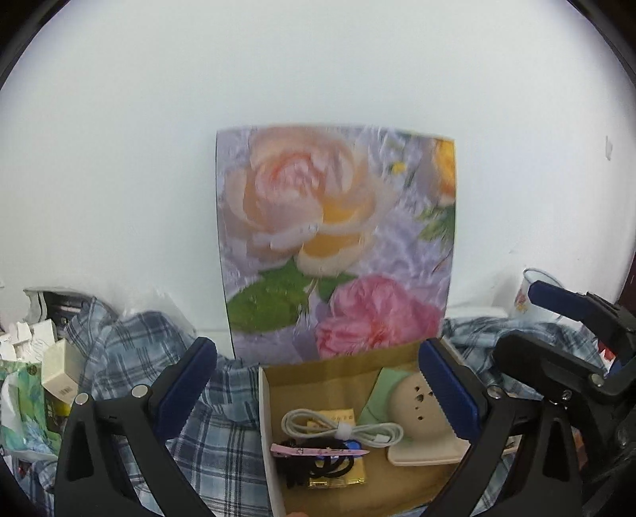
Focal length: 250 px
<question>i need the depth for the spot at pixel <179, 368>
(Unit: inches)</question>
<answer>3.2 in</answer>
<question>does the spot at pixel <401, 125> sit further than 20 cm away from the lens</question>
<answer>Yes</answer>
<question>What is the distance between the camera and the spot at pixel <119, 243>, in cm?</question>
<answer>27.1 cm</answer>
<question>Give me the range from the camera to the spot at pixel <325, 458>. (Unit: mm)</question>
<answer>170 mm</answer>
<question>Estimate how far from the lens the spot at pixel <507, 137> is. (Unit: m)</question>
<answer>0.277 m</answer>
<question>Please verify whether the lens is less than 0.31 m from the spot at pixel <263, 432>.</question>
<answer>Yes</answer>
